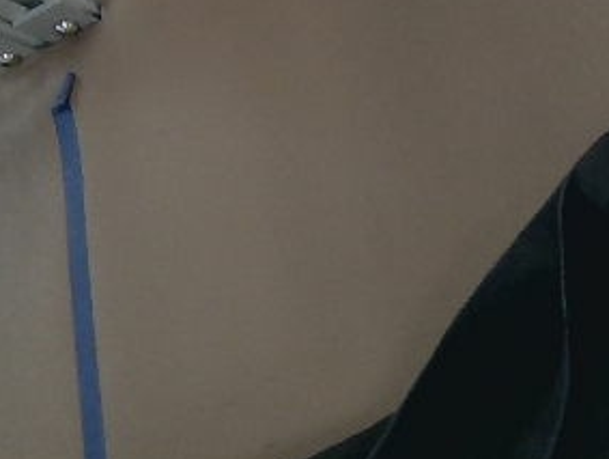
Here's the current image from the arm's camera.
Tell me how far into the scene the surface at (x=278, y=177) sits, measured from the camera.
36.1 cm.
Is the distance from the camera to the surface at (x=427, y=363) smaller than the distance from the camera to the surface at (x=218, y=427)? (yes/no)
Yes.
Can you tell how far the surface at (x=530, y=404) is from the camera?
29.0 cm.
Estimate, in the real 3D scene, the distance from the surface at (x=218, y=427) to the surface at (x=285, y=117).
11.0 cm.
